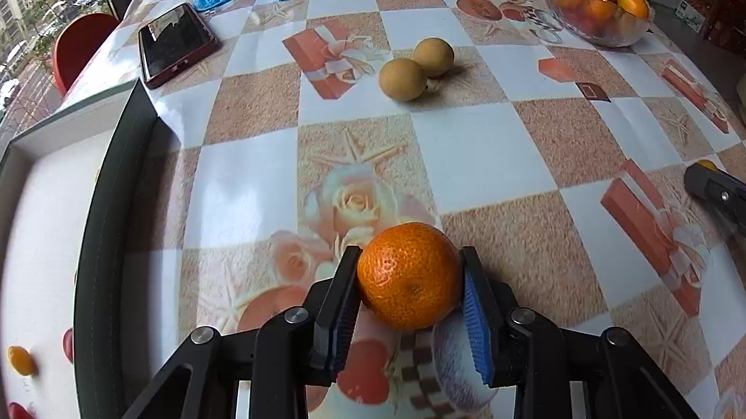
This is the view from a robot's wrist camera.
(1) If the robot picked up the phone and carried it over to the dimpled orange mandarin, would it move up or down in the image?
a) down
b) up
Solution: a
(2) In the wrist camera image, does the dimpled orange mandarin need to be moved right or left to be at the phone?
a) left
b) right
Solution: a
(3) To reach the phone, which is stationary, would the dimpled orange mandarin move closer to the camera or farther from the camera?
a) closer
b) farther
Solution: b
(4) Would a finger opening of 2.3 in be wide enough for the dimpled orange mandarin?
a) No
b) Yes
Solution: b
